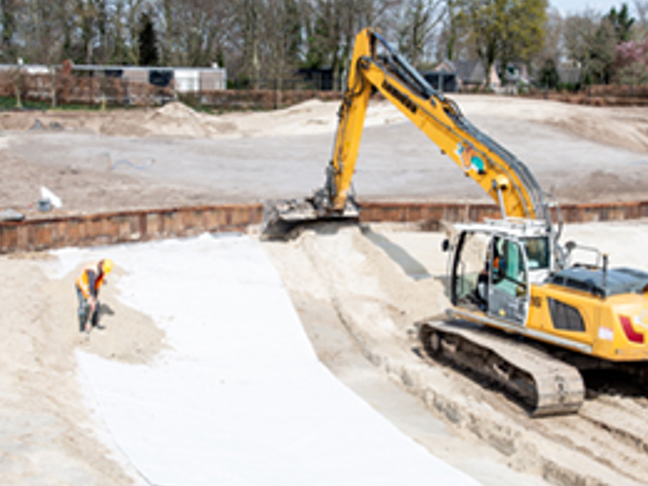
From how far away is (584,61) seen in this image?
257 ft

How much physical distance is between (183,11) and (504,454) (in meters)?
67.6

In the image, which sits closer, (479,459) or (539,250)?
(479,459)

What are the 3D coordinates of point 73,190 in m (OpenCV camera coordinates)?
(-6.57, -1.37, 24.58)

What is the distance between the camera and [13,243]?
1737 centimetres

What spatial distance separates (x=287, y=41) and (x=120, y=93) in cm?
2551

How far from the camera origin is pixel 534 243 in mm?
13752

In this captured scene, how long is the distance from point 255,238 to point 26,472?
12.3 meters

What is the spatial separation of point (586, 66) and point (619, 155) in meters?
44.9

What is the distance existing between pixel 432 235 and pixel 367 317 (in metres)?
4.86

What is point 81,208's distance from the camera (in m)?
22.4

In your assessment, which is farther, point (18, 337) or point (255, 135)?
point (255, 135)

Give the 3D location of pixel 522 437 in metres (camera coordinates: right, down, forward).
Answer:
(2.52, 2.47, 11.71)

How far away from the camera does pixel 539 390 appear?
12051 mm

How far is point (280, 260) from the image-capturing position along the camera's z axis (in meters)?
18.9

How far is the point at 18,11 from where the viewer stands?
74.8 metres

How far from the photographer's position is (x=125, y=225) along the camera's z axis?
62.3 feet

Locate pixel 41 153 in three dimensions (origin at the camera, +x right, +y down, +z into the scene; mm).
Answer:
(-9309, -2948, 30882)

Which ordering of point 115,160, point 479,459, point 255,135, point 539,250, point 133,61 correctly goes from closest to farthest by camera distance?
point 479,459 → point 539,250 → point 115,160 → point 255,135 → point 133,61

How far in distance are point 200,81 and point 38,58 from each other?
18945mm

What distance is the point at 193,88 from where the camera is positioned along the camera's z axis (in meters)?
59.2

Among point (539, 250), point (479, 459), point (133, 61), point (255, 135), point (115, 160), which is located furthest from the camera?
point (133, 61)

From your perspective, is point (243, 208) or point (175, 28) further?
point (175, 28)
